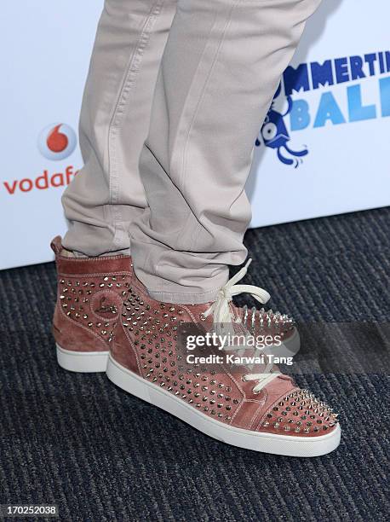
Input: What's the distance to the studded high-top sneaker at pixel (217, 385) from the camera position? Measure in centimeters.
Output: 140 cm
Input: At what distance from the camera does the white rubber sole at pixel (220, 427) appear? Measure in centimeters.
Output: 140 cm
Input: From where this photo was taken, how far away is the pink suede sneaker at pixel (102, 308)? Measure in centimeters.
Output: 148 cm
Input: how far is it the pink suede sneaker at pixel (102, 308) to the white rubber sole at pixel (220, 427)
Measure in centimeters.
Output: 21 cm
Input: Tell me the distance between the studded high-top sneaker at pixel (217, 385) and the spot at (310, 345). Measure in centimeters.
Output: 21 cm
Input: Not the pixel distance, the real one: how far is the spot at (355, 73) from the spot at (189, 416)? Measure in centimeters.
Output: 61 cm
